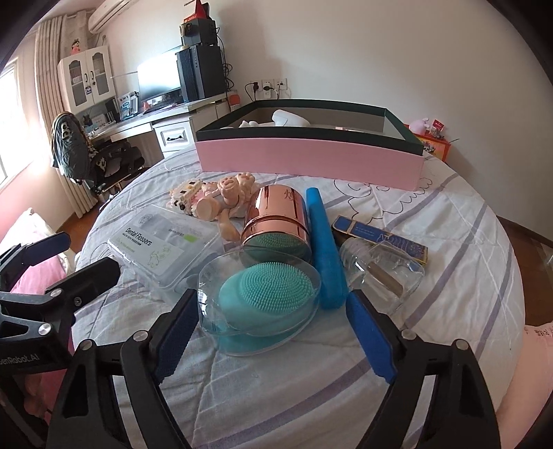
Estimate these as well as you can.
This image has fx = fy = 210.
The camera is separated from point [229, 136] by 9.2 inches.
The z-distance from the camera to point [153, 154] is 75.0 inches.
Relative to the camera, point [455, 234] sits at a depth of 5.9 inches.
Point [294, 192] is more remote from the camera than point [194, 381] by 2.4 inches.
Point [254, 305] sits 4.0 inches from the camera.
